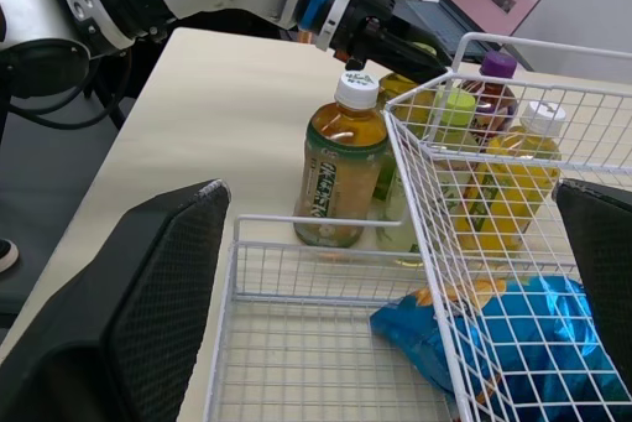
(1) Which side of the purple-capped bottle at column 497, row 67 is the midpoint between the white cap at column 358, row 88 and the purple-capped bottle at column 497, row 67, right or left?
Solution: left
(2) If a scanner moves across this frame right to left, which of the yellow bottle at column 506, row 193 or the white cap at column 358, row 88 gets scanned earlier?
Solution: the yellow bottle
